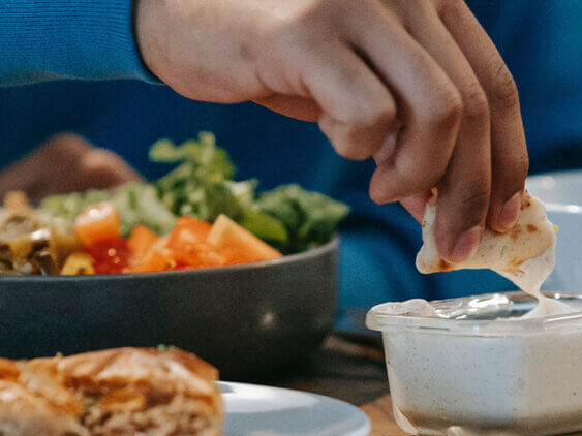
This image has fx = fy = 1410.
closer to camera: the container rim at (x=521, y=327) or the sliced tomato at (x=239, y=243)?
=> container rim
Of the two, the piece of flatbread at (x=504, y=252) and the pastry on plate at (x=146, y=402), which one is farther back?
=> piece of flatbread
please estimate depth for the clear plastic tub
Measure in m. Digits only.
=> 0.52
